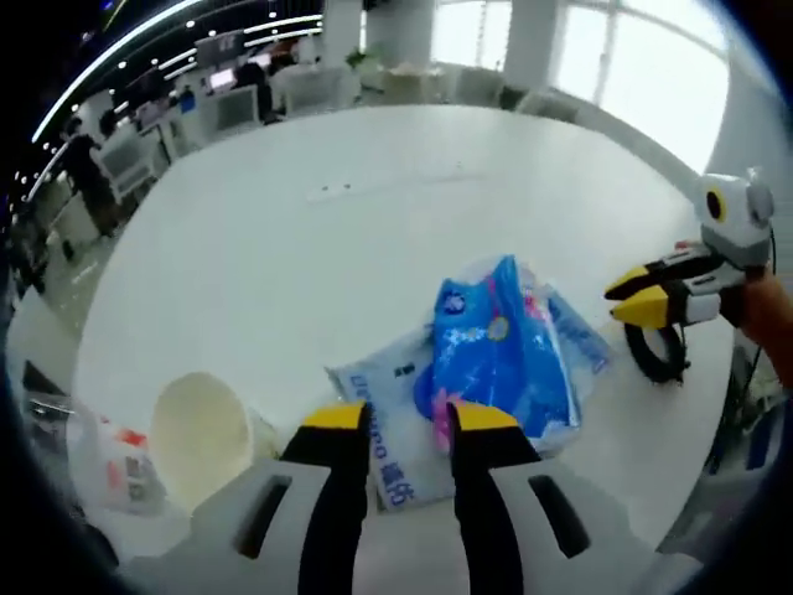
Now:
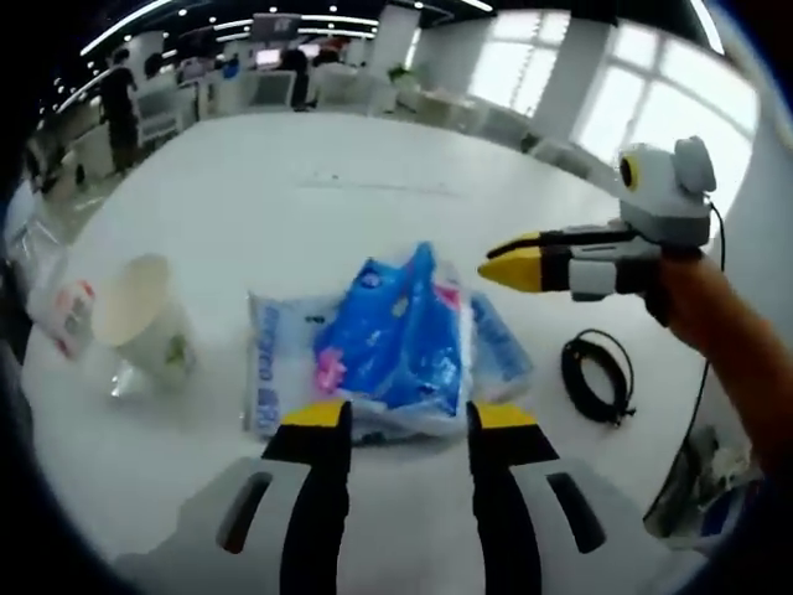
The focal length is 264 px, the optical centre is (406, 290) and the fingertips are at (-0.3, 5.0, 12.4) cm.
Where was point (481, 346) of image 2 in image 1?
[566, 346]
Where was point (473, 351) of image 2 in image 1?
[562, 353]
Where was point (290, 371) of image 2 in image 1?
[402, 436]
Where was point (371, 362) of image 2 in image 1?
[491, 396]
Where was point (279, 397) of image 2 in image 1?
[401, 468]
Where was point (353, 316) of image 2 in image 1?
[449, 352]
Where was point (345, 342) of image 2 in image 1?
[451, 384]
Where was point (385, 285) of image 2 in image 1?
[471, 307]
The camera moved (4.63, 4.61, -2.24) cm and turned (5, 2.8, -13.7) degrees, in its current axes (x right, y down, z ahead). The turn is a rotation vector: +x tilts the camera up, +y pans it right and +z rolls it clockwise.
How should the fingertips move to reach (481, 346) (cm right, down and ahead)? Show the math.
In image 1: (566, 346)
Lens distortion: too large to triangulate
Depth by eye ≈ 21.5 cm
Right of the camera ≈ 6.4 cm
Down from the camera ≈ 4.7 cm
From the fingertips = (right, down, depth) - fingertips = (6.4, 4.7, 21.5) - (-0.3, 5.0, 12.4) = (6.7, -0.3, 9.1) cm
If I closed now, would that point be between the fingertips? no
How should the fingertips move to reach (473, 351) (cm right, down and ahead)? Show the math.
In image 1: (562, 353)
Lens distortion: too large to triangulate
Depth by eye ≈ 20.5 cm
Right of the camera ≈ 5.5 cm
Down from the camera ≈ 4.9 cm
From the fingertips = (right, down, depth) - fingertips = (5.5, 4.9, 20.5) - (-0.3, 5.0, 12.4) = (5.8, -0.1, 8.1) cm
If I closed now, would that point be between the fingertips? no
